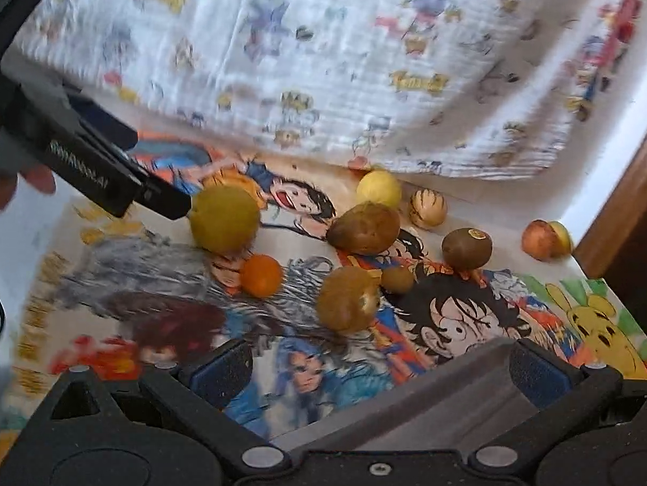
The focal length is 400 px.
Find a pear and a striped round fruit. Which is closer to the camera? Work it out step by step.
Pear: at (224, 218), depth ≈ 28.0 cm
Striped round fruit: at (428, 208), depth ≈ 50.0 cm
Depths: 28.0 < 50.0
Answer: pear
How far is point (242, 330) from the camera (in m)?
0.241
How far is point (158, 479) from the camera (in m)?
0.045
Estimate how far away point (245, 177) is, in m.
0.418
